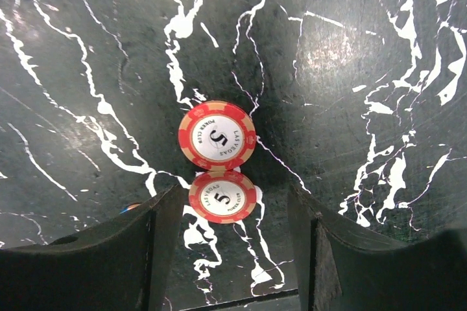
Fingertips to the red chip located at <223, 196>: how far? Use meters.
Distance is 0.019 m.
